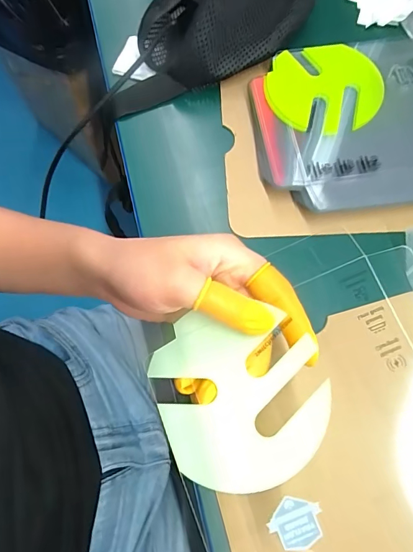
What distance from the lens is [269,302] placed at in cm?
22.2

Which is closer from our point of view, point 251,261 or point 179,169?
point 251,261

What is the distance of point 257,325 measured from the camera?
0.21 meters

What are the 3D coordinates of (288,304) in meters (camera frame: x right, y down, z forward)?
(0.046, 0.015, 0.221)

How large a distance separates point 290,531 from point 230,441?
49 mm

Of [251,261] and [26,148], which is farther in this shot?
[26,148]

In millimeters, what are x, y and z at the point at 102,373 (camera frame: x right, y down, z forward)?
(-109, 100, 415)

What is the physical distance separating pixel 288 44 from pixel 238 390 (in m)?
0.30

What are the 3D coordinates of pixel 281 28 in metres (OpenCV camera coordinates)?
(0.066, -0.221, 0.342)

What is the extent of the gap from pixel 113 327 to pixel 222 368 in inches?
10.47

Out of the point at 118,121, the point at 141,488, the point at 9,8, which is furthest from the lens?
the point at 9,8

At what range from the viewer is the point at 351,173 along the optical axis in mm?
305

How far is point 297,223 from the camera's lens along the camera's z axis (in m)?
0.31

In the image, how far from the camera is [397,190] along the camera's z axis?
0.979 ft

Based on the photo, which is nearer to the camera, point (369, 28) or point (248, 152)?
point (248, 152)

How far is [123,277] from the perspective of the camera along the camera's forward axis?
0.22 metres

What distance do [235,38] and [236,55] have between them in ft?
0.06

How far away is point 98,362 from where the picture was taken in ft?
1.38

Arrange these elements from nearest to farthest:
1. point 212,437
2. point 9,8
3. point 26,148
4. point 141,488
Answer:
point 212,437, point 141,488, point 9,8, point 26,148

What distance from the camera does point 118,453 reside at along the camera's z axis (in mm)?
347

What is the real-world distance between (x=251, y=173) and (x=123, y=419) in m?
0.26

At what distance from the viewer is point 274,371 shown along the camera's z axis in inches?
8.51

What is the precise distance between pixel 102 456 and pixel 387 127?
35.7 centimetres
